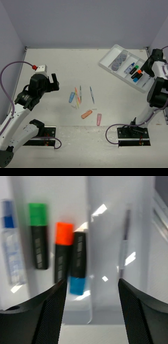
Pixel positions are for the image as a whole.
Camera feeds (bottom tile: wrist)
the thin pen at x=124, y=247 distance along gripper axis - 0.083 meters
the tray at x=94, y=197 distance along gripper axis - 0.127 meters
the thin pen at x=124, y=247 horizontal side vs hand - Right
